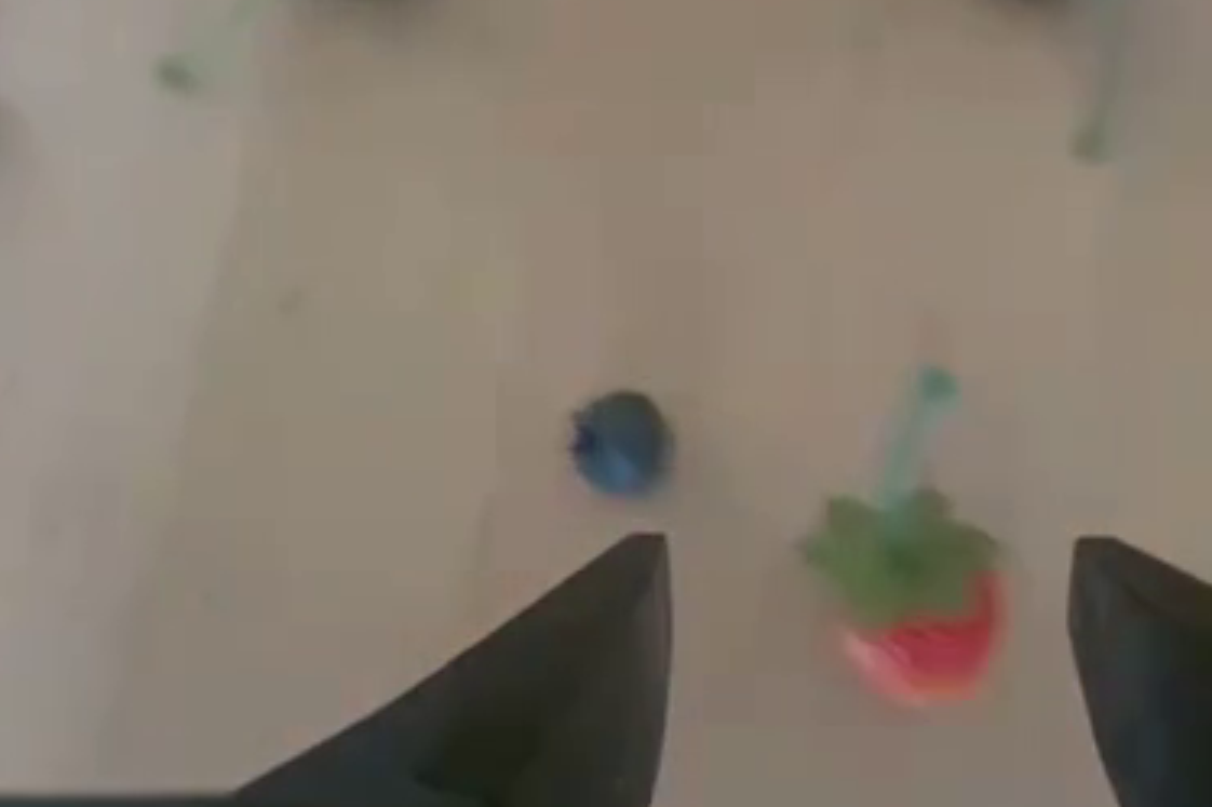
**Question:** How wide is the small dark ball at column 620, row 442 from the gripper's point of view? (in millimetres) Roughly is fine.
**Answer:** approximately 15 millimetres

